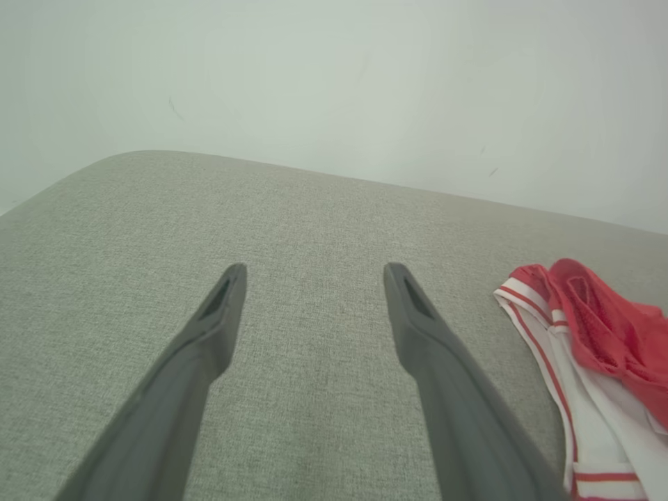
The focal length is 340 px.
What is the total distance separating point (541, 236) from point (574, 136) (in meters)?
0.327

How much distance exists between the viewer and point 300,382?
0.190 m

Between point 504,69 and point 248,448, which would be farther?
point 504,69

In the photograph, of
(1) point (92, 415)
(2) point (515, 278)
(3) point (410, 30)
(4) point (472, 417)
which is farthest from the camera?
(3) point (410, 30)

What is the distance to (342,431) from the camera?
0.573 feet

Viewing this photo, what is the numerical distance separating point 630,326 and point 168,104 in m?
0.670

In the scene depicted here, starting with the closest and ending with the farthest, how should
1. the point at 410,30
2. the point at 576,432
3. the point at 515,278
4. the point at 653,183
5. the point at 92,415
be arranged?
the point at 92,415
the point at 576,432
the point at 515,278
the point at 410,30
the point at 653,183

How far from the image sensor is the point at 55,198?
12.78 inches

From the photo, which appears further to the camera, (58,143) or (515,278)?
(58,143)

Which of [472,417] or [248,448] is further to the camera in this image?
[248,448]

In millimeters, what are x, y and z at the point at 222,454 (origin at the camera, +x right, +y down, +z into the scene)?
(-55, 100, 155)

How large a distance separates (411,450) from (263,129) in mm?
558

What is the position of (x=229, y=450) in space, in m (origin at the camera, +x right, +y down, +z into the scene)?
(-0.052, 0.099, 0.157)

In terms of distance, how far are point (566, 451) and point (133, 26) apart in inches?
28.52

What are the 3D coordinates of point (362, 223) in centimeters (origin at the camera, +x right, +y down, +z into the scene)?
(2.8, -2.6, 33.7)

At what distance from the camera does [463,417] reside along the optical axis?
0.210 ft

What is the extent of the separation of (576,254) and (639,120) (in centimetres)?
40.3

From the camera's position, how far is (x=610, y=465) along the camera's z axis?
176 mm

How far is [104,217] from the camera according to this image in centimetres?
29.4

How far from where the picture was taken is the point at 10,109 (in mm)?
565

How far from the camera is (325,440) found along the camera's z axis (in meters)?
0.169

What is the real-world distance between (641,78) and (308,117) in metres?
0.538

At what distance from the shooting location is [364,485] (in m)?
0.157
